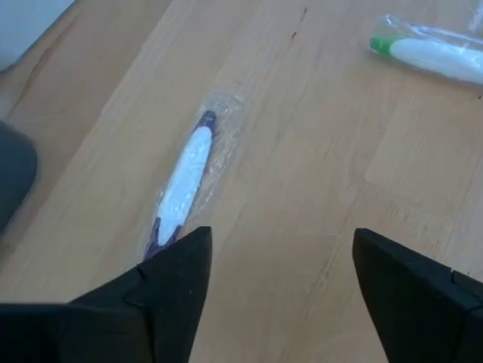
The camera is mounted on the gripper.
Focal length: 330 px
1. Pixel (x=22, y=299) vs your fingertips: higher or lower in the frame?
In the frame, pixel (x=22, y=299) appears lower than the fingertips.
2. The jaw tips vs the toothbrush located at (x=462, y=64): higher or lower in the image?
In the image, the jaw tips appear lower than the toothbrush located at (x=462, y=64).
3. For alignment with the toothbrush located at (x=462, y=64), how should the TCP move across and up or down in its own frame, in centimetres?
Go 9.9 cm right and 5.7 cm up.
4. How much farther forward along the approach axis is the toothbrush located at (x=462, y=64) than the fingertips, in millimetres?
Around 83 mm to go.
